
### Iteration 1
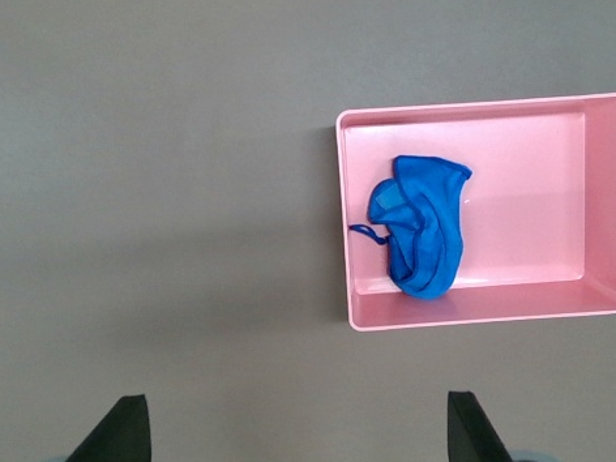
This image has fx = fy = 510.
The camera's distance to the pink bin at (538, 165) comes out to 620 mm.
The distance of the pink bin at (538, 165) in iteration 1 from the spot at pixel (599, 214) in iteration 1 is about 94 mm.
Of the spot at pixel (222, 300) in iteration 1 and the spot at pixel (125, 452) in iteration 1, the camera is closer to the spot at pixel (125, 452) in iteration 1.

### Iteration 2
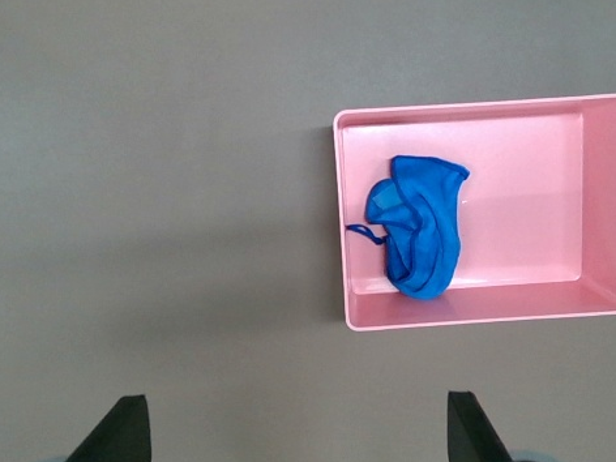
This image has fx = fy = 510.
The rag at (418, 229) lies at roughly 617 mm from the camera.
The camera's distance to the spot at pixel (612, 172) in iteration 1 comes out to 564 mm.
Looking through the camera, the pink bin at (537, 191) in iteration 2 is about 626 mm away.
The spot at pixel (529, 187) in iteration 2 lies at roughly 626 mm from the camera.
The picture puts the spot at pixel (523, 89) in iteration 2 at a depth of 607 mm.
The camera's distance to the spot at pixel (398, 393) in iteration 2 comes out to 685 mm.
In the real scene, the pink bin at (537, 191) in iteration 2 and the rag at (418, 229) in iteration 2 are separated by 163 mm, point to point.
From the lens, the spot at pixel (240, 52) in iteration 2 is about 617 mm away.
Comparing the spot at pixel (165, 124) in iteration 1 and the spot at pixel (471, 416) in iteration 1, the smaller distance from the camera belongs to the spot at pixel (471, 416) in iteration 1.
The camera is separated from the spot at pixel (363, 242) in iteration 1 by 650 mm.
